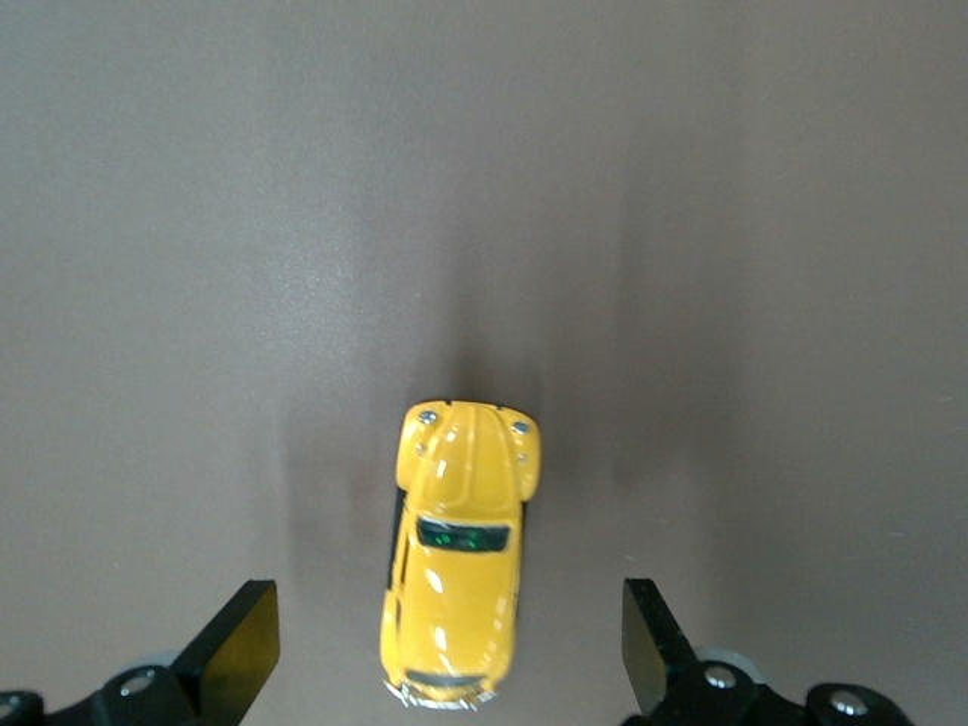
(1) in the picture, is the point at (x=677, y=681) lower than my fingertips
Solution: yes
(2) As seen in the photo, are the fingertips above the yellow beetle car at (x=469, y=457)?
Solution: no
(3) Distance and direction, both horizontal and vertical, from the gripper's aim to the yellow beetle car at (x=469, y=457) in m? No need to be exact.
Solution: 0.00 m to the right, 0.03 m up
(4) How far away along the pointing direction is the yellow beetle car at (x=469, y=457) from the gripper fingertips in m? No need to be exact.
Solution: roughly 0.02 m
